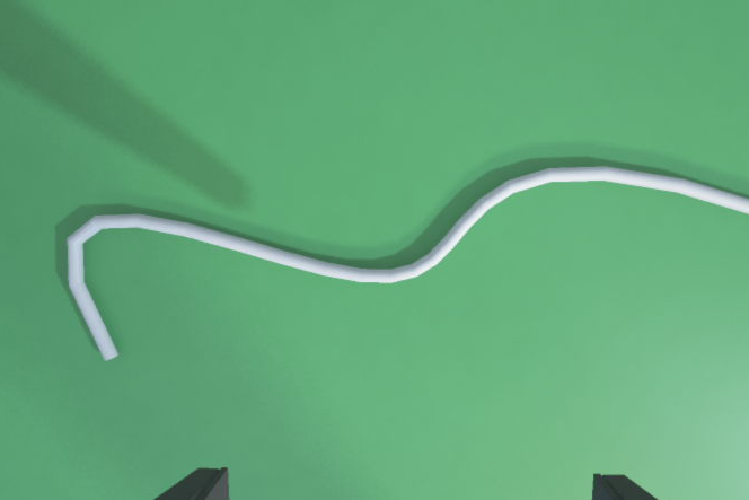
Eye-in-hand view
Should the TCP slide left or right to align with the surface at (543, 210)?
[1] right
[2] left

[1] right

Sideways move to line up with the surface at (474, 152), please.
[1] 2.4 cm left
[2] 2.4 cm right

[2] 2.4 cm right

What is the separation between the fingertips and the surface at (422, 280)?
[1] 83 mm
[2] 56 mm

[1] 83 mm

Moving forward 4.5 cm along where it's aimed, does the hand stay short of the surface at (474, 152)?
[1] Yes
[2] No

[1] Yes

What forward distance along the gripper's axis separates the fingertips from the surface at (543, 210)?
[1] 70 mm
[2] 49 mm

[1] 70 mm

